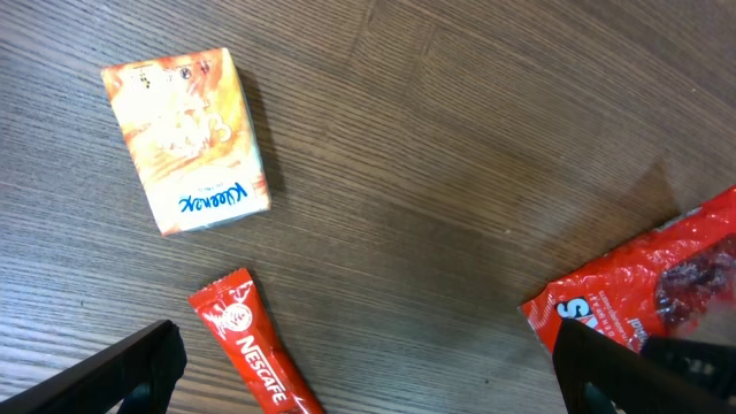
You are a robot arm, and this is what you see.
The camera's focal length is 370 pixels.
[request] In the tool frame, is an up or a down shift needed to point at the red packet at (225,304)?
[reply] down
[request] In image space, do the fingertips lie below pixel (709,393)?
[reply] no
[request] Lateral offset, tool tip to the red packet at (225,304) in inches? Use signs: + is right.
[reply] -2.9
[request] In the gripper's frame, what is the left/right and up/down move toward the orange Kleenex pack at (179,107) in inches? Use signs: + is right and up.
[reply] -3.2, 1.6
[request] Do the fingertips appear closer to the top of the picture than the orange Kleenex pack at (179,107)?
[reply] no
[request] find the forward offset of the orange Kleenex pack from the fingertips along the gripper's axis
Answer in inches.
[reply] 3.6
